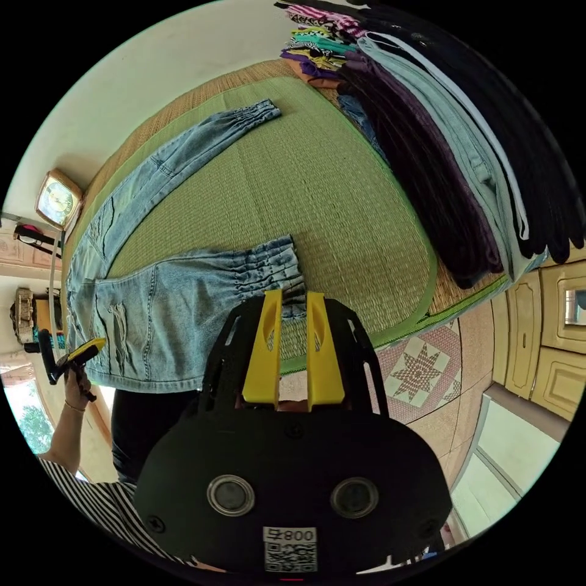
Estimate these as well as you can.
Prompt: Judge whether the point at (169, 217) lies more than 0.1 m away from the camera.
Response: yes

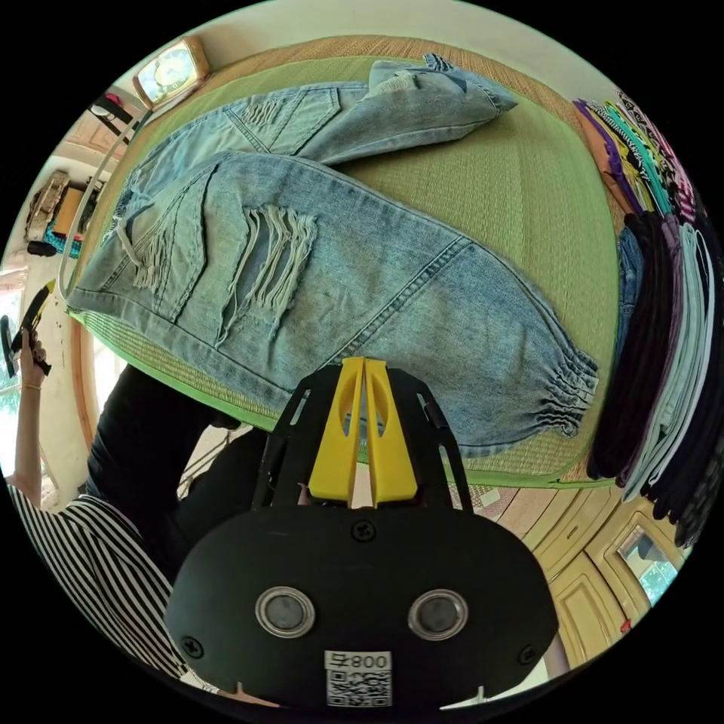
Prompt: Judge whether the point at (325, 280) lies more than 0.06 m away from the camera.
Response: yes

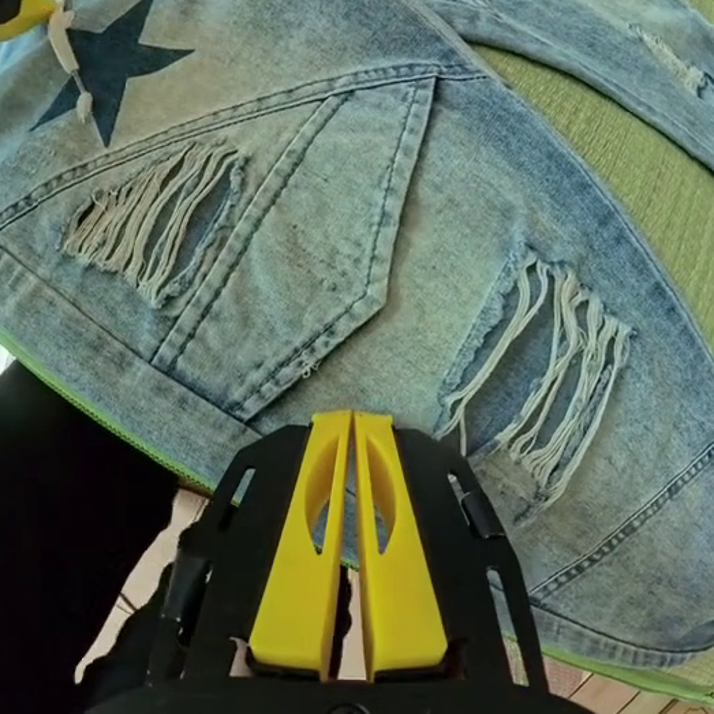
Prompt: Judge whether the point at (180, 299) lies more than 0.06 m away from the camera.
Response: yes

